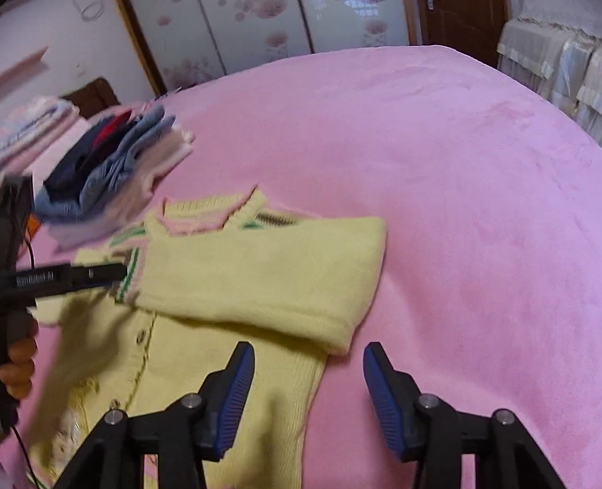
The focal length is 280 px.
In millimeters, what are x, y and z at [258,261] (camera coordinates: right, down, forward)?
(-35, 14, 222)

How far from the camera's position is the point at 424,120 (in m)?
0.347

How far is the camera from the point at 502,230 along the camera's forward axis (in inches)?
7.30

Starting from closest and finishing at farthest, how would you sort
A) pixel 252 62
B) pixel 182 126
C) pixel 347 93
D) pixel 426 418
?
pixel 426 418 → pixel 347 93 → pixel 182 126 → pixel 252 62

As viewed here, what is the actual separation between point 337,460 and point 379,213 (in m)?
0.195

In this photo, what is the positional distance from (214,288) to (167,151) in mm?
366

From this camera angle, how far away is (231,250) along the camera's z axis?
0.240 metres

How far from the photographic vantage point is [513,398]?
0.347 feet

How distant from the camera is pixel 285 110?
1.641 feet

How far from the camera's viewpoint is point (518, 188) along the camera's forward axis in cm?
21.3

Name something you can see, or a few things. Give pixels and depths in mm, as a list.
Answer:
- cardigan (196, 355): 176 mm
- folded sleeve (272, 273): 210 mm

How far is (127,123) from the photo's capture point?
0.381m

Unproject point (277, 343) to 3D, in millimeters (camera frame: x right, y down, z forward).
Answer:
(-16, 64, 168)

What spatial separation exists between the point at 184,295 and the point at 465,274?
0.738 ft

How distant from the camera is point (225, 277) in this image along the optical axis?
0.219 meters

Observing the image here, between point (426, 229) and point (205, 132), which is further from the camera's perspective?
point (205, 132)

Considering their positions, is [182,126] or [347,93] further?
[182,126]

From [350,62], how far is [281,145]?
65.9 centimetres
